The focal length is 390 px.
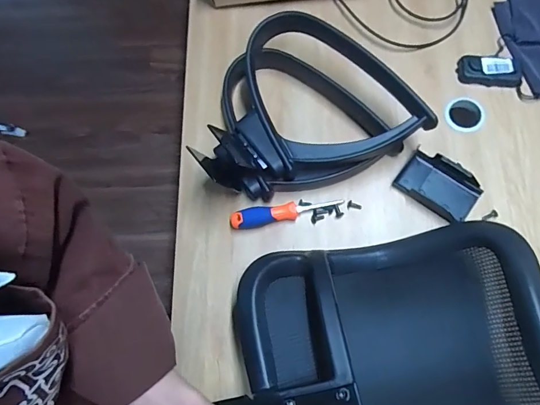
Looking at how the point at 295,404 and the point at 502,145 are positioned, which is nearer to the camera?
the point at 295,404

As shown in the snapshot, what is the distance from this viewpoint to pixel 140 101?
167.7cm

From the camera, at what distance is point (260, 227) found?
648 mm

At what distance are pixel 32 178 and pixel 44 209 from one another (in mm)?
24

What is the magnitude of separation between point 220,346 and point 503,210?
0.505 m

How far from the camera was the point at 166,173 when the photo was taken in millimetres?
1578

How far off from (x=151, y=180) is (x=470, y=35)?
1207mm

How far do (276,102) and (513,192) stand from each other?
438 millimetres

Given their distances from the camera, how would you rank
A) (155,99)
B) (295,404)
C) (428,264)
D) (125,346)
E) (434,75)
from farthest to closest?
1. (155,99)
2. (434,75)
3. (428,264)
4. (295,404)
5. (125,346)

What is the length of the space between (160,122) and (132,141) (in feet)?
0.467

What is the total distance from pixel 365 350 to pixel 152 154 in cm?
122.5

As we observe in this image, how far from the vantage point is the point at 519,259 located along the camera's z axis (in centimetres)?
49.6

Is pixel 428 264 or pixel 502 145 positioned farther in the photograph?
pixel 502 145

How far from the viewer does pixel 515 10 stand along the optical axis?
72.8 centimetres

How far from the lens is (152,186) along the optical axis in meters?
1.548

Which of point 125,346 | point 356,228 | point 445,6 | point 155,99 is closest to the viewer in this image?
point 125,346

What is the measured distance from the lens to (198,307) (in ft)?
2.059

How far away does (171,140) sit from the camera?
5.300ft

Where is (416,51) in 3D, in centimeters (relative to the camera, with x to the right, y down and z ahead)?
(27.8, -28.5, 73.6)

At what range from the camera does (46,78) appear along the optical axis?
1803 millimetres

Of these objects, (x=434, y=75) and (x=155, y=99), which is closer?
(x=434, y=75)

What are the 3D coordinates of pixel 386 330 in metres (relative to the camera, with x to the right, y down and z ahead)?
(0.191, 0.209, 0.628)

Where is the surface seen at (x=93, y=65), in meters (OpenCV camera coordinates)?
(-0.778, -0.604, 1.773)
